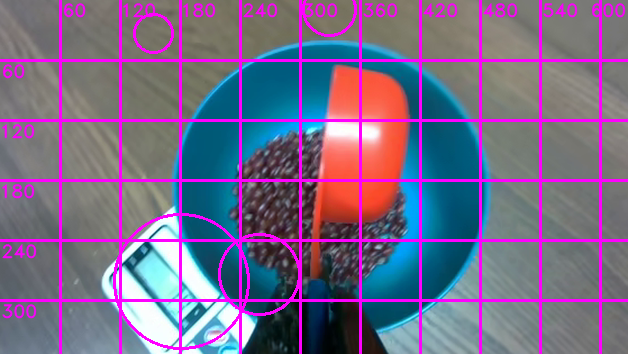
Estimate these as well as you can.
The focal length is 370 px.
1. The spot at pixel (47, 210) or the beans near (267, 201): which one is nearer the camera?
The beans near (267, 201)
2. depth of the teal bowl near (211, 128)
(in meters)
0.222 metres
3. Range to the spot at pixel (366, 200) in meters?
0.139 metres
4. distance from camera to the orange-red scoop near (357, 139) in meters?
0.133 metres
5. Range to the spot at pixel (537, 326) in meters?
0.263 metres
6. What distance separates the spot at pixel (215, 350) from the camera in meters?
0.243 metres
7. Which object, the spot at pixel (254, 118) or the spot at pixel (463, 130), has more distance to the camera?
The spot at pixel (254, 118)
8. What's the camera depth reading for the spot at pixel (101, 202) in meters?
0.298 metres
